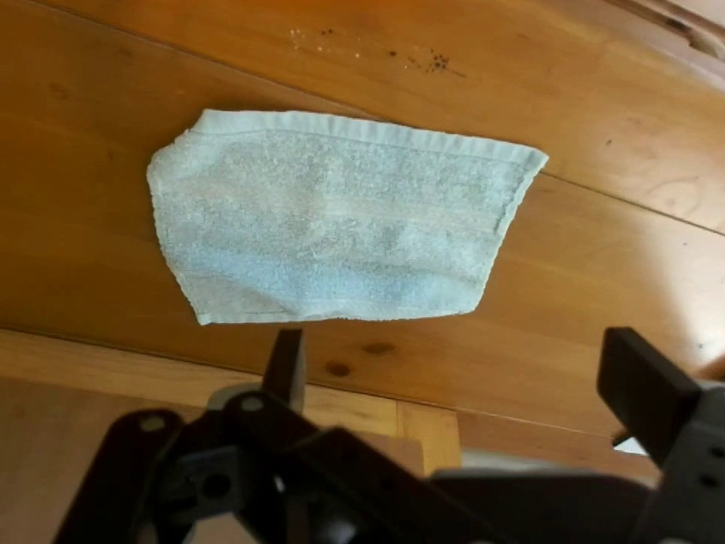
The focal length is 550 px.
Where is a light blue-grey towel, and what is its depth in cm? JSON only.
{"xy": [334, 216], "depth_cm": 37.9}
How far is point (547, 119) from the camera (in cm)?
32.1
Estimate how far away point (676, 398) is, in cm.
12.6
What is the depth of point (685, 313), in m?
0.48
